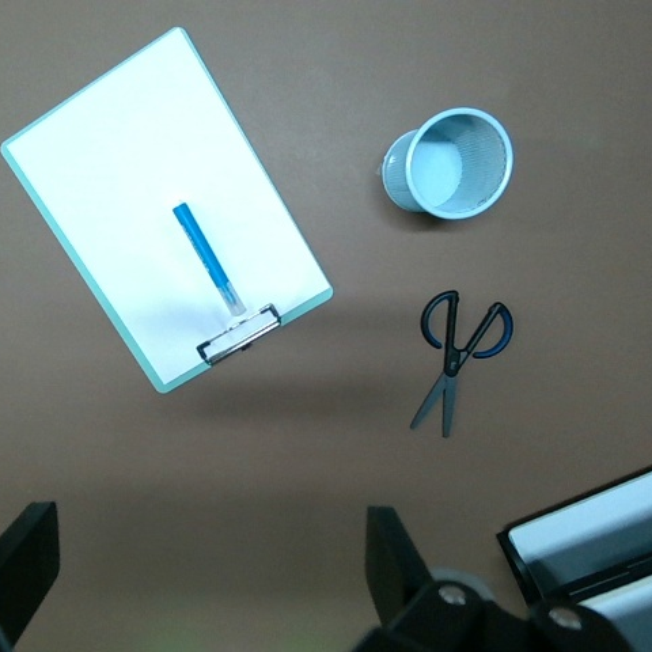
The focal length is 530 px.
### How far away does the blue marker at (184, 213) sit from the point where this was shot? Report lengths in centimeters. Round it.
I'd estimate 53 centimetres.

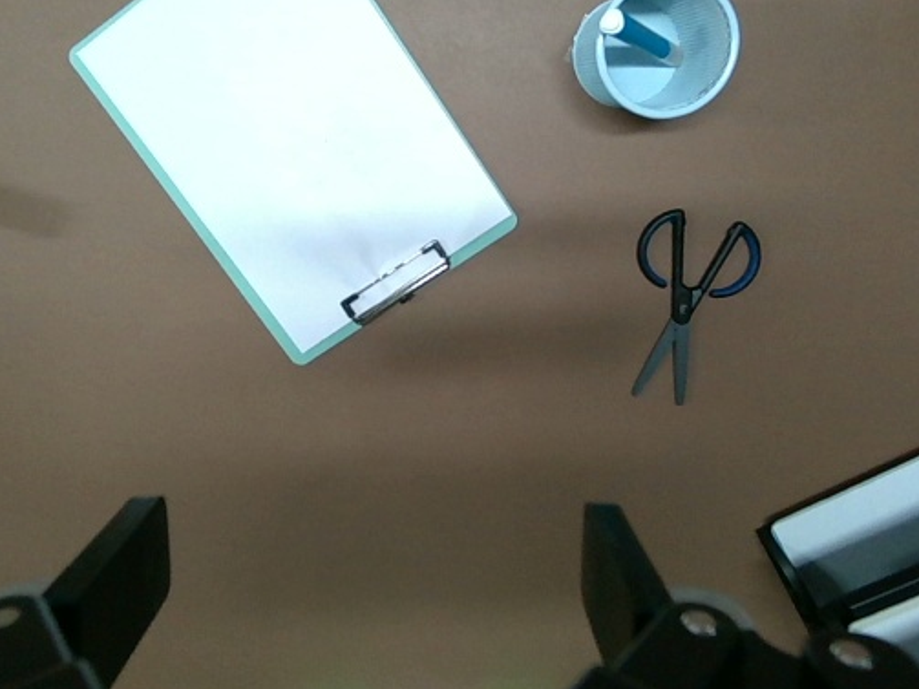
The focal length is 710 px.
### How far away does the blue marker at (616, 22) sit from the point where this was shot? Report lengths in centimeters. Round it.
I'd estimate 43 centimetres.

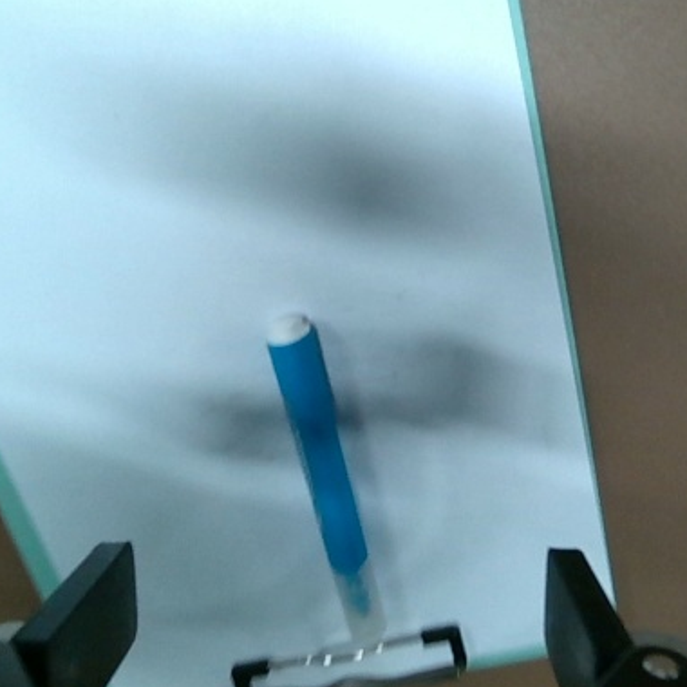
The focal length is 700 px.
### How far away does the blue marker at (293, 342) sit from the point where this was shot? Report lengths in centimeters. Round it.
I'd estimate 23 centimetres.

